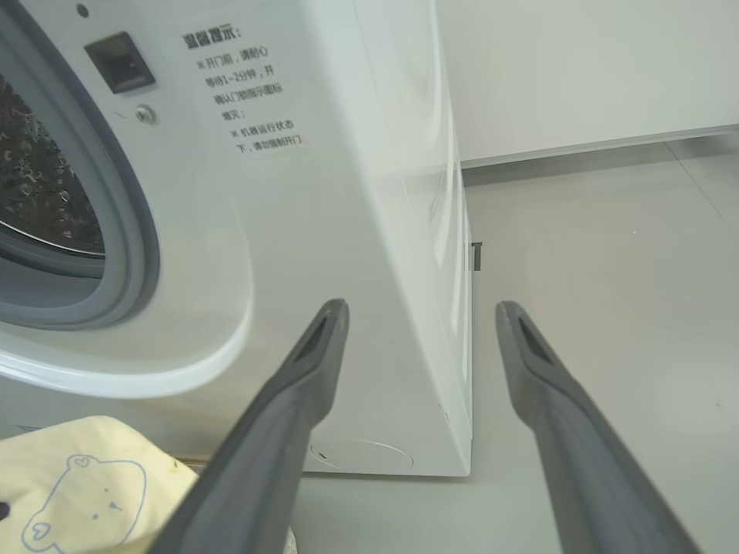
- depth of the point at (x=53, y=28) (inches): 6.0
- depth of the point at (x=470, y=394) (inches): 17.8
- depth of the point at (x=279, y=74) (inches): 5.3
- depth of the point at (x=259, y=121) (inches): 5.8
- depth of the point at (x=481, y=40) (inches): 24.2
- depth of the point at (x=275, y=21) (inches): 4.9
